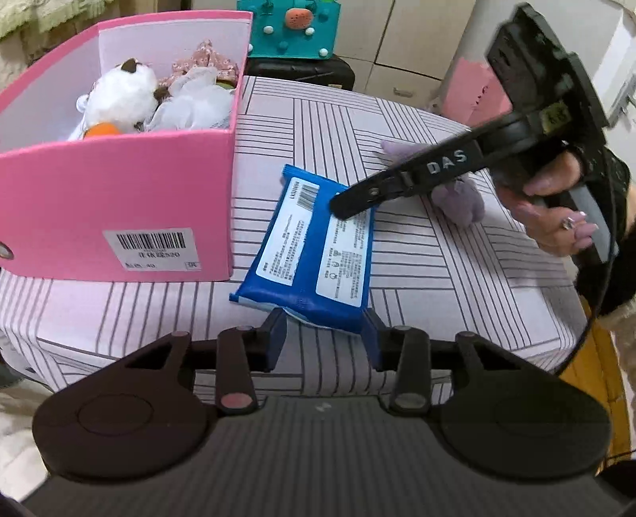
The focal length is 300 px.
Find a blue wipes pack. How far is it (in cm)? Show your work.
Position in the image: (310, 247)
Opposite edges: (265, 234), (371, 265)
Size in the image = sqrt((371 - 265)^2 + (265 - 234)^2) = 110 px
True size: about 7.1 cm
Distance from the camera = focal length * true size / size in the image = 300 * 7.1 / 110 = 19.4 cm
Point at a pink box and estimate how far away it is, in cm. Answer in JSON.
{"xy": [119, 191], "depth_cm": 10.1}
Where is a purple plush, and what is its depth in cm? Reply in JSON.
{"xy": [461, 195], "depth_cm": 24.6}
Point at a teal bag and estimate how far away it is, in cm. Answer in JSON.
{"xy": [294, 28], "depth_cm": 65.7}
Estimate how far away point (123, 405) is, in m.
0.046
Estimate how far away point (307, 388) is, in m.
0.151
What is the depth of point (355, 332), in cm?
17.0
